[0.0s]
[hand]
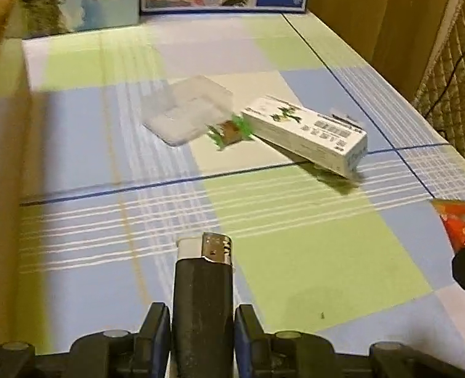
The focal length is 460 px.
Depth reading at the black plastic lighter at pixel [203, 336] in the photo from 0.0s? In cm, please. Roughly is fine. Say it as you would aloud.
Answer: Fourteen centimetres
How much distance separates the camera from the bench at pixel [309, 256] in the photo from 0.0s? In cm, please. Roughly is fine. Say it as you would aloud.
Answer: Thirty-seven centimetres
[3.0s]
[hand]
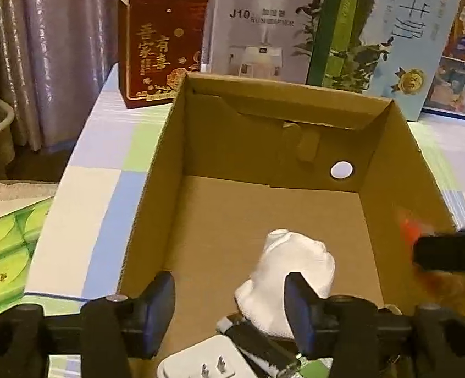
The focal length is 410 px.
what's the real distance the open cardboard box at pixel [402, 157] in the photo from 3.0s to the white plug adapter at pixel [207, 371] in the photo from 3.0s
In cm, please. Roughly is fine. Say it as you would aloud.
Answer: Twenty-five centimetres
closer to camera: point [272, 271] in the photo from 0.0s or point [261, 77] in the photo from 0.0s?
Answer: Point [272, 271] in the photo from 0.0s
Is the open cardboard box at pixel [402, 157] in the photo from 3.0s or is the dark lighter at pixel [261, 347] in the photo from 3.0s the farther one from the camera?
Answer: The open cardboard box
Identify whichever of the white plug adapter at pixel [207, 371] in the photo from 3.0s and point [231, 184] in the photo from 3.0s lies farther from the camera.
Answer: Point [231, 184] in the photo from 3.0s
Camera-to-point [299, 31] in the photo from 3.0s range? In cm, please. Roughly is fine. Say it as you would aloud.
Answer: Fifty centimetres
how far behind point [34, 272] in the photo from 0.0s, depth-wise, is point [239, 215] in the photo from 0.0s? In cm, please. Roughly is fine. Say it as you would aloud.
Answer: Seven centimetres
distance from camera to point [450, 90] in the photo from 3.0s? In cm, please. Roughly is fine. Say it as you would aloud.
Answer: Sixty-one centimetres
